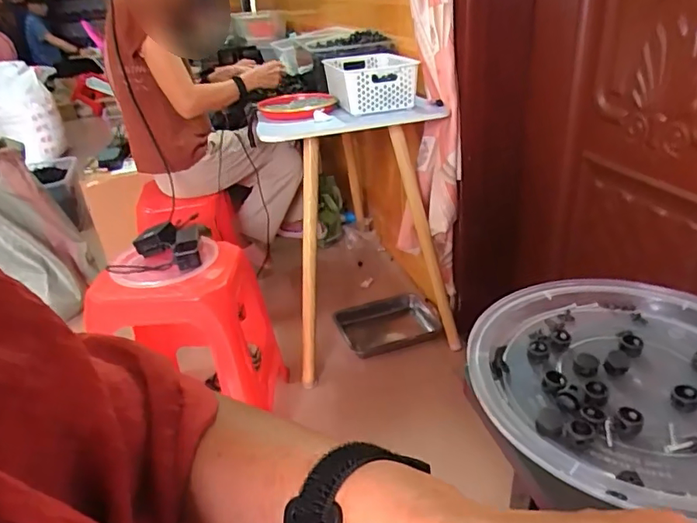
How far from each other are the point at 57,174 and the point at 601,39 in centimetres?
225.5

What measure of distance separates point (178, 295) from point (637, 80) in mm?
1032

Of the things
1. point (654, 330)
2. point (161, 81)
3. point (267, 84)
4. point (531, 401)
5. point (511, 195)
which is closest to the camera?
point (531, 401)

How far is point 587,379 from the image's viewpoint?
0.38 m

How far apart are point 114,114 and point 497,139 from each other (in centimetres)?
176.8

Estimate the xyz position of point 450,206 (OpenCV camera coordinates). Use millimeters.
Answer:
(283, -151, 1431)

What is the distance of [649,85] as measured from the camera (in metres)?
1.01

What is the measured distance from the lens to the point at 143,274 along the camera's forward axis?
1131 mm

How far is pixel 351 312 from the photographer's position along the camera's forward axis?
1.69 m

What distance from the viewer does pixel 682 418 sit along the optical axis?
1.134 feet

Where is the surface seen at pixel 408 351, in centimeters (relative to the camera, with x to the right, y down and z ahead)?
(18.9, 28.1, 162.3)

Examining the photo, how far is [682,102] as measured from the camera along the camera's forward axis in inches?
36.67

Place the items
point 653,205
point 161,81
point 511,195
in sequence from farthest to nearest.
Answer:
point 511,195 → point 161,81 → point 653,205

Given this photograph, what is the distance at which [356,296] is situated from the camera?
75.00 inches

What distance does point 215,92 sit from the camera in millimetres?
1329

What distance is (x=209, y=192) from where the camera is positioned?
1631mm

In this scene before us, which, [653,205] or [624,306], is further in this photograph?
[653,205]

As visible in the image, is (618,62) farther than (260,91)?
No

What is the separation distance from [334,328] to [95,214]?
3.046ft

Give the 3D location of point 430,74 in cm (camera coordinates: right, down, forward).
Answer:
(20.8, -47.4, 131.2)

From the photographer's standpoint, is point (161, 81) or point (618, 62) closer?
point (618, 62)

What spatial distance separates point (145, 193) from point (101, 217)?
0.28m

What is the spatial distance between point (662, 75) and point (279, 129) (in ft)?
2.62
